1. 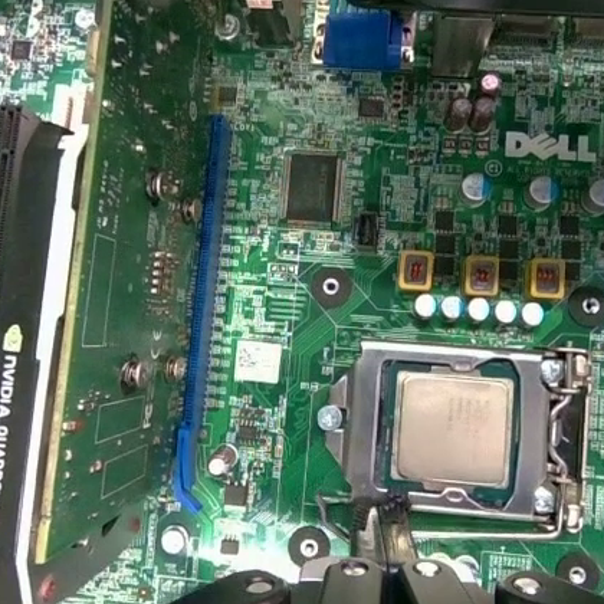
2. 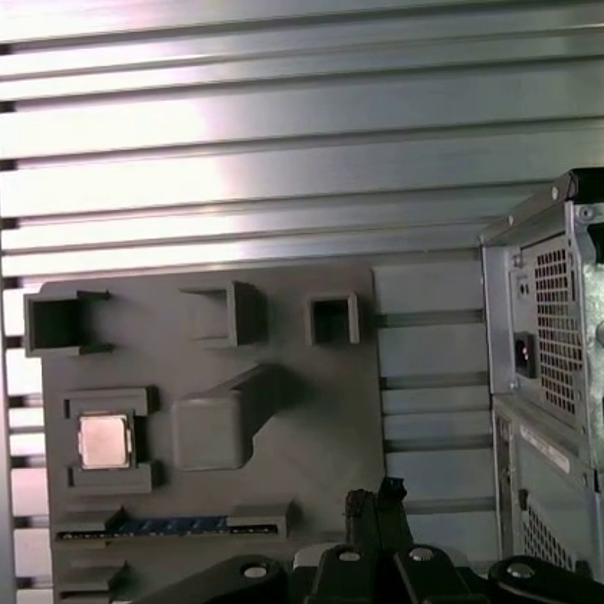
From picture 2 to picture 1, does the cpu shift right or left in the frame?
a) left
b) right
b
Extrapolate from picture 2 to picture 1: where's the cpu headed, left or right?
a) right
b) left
a
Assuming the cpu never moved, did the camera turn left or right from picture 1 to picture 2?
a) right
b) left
a
